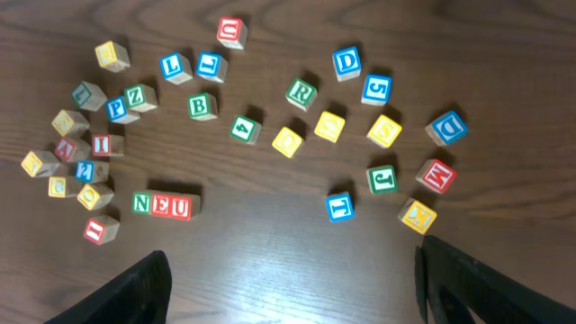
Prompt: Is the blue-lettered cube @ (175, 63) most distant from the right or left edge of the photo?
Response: Right

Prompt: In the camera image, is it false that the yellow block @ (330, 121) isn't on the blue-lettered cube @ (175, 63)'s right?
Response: Yes

